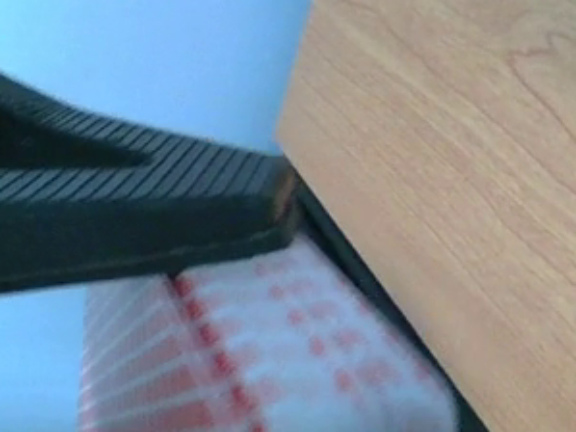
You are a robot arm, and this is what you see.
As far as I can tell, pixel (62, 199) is 2.8 inches from the camera.
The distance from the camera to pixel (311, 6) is 18.1 inches.
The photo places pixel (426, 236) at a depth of 13.0 inches.
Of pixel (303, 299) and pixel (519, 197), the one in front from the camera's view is pixel (303, 299).
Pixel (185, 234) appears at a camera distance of 2.9 inches.
